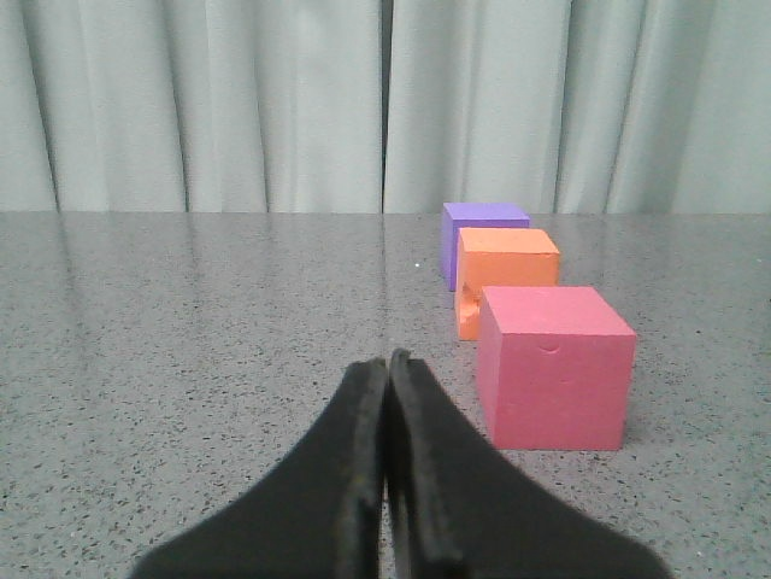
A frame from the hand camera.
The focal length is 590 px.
Is `depth(the purple cube located at (459, 216)) - depth(the pink-red cube located at (555, 355))` negative or positive? Answer: positive
Which wording, closer to or farther from, turns 'the purple cube located at (459, 216) is ___ the lens than the pink-red cube located at (555, 355)' into a correct statement? Answer: farther from
Suppose the pink-red cube located at (555, 355) gets nudged to the right in the picture; would it end up more centred? Answer: no
